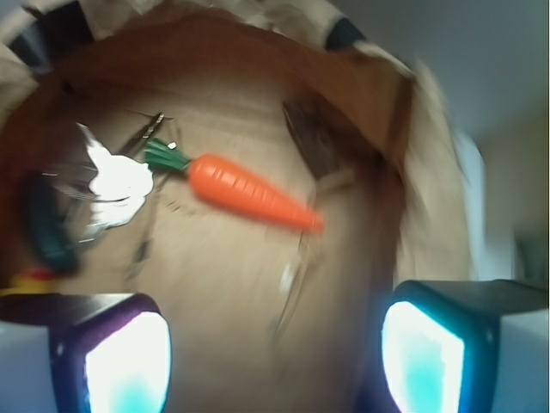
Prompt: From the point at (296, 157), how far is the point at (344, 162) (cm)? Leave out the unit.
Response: 3.5

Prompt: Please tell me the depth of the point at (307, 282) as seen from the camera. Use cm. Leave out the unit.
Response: 19.4

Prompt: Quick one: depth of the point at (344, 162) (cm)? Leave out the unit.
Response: 21.0

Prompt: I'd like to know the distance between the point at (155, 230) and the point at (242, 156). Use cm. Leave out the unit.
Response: 8.2

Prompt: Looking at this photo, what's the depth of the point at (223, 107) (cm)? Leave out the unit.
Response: 21.8

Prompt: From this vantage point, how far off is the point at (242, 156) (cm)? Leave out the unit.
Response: 21.3

